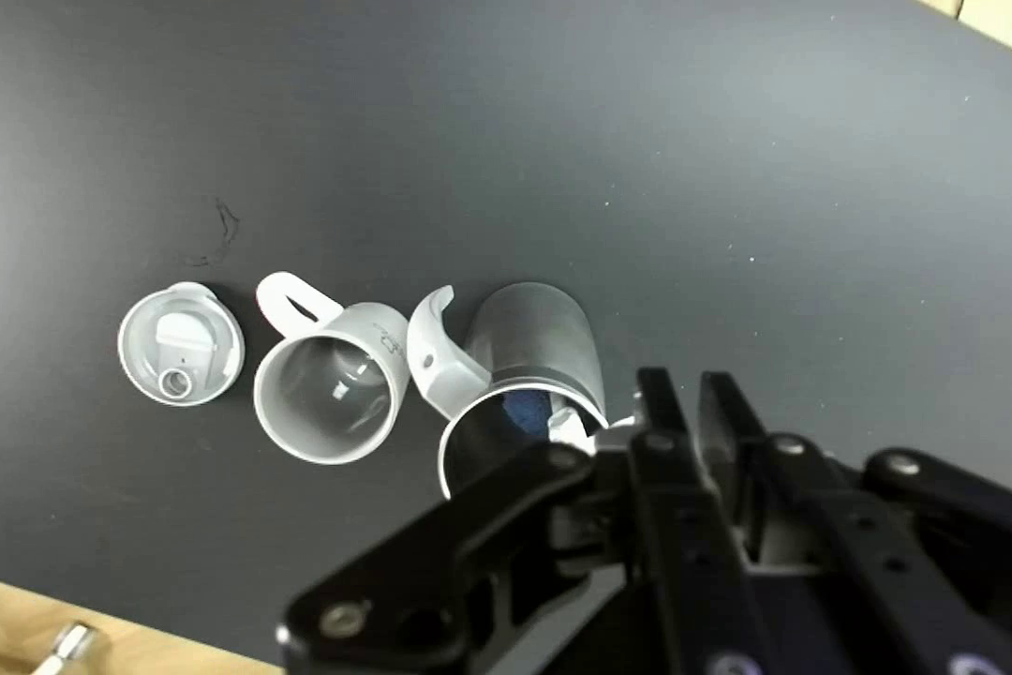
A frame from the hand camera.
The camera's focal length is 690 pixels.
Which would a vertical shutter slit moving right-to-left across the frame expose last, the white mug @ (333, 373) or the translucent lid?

the translucent lid

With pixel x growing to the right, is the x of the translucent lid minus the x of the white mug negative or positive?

negative

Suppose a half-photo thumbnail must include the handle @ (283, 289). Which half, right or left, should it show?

left

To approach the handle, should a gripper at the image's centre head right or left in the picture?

left

